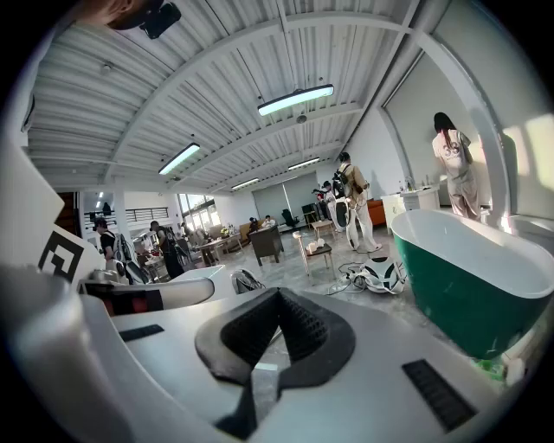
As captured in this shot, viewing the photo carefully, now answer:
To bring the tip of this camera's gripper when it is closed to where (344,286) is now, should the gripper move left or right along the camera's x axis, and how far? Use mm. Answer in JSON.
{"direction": "right", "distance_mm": 761}

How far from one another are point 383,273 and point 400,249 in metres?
0.386

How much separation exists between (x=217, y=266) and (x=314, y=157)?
4720mm

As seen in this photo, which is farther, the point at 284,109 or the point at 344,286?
the point at 284,109

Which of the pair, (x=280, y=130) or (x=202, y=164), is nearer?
(x=280, y=130)

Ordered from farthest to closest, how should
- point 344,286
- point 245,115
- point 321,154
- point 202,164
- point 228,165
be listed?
point 321,154 → point 228,165 → point 202,164 → point 245,115 → point 344,286

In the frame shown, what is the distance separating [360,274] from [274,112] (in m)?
2.988

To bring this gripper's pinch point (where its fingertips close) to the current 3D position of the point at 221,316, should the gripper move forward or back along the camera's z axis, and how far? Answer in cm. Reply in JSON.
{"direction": "back", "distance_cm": 4.6}

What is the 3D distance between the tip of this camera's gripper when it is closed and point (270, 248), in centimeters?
268.1

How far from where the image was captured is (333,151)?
4.385 meters

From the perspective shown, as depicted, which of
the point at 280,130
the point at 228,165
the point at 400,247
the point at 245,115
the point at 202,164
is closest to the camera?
the point at 400,247

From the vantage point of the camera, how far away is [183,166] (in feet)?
9.354

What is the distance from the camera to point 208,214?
434.5 cm

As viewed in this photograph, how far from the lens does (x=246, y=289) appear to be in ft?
5.140

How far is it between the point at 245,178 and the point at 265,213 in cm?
150.5

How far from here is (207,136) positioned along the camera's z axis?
7.140 feet

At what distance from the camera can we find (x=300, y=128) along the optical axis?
107.23 inches

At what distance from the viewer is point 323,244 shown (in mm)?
1692

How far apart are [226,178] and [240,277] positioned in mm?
4216

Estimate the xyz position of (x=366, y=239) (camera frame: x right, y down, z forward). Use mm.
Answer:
(1466, 284, 1948)

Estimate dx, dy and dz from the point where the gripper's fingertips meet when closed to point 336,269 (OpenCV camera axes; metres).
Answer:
(0.845, 0.638, 1.660)

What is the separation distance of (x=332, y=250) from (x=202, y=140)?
3.515m

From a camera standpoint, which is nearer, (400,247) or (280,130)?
(400,247)

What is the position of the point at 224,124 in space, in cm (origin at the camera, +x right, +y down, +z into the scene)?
(-102.3, -185.4, 203.4)

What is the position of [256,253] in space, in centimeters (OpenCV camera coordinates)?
(-48.1, 68.9, 277.7)

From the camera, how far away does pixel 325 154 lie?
14.528 ft

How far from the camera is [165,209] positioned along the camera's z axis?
3.826 meters
